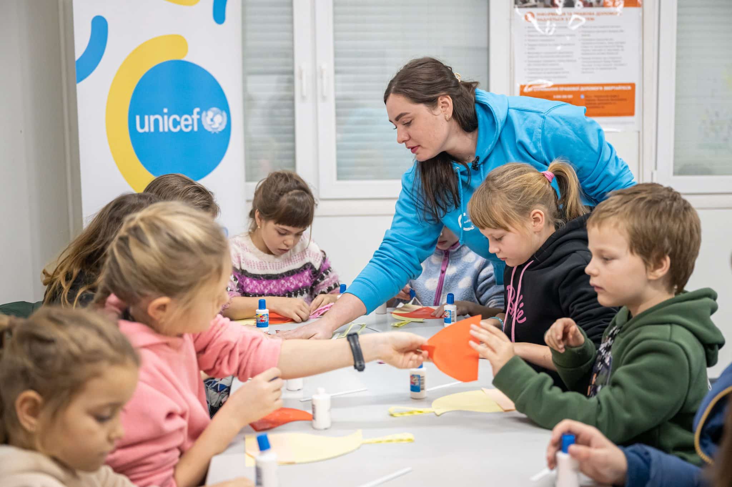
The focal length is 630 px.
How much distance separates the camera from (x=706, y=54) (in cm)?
421

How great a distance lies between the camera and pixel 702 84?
423cm

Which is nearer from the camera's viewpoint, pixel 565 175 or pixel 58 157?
pixel 565 175

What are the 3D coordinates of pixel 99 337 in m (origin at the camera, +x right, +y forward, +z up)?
(-0.41, 0.97, -0.14)

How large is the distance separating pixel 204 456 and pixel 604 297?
0.90 m

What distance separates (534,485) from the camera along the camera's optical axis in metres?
1.12

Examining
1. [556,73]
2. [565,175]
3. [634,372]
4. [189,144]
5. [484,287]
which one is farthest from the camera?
[556,73]

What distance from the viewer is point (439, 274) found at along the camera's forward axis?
3.05 metres

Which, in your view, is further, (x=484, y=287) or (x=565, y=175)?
(x=484, y=287)

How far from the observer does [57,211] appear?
4121mm

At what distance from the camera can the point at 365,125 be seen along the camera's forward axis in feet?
13.6

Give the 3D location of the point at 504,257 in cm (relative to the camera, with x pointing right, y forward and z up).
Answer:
(42, 191, -4)

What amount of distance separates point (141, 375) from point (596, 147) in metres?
1.75

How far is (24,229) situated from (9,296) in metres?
0.41

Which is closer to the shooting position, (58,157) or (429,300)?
(429,300)

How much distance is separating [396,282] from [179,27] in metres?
2.01

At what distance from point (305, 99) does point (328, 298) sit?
172 cm

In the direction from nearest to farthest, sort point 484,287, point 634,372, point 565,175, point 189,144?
point 634,372
point 565,175
point 484,287
point 189,144

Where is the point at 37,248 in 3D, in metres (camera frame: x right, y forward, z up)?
(-2.00, 3.86, -0.03)

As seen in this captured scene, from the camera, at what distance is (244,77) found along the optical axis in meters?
4.09

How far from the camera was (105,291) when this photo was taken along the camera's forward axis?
1312 millimetres

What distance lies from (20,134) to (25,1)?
768mm

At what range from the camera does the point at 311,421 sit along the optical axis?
1.47 metres
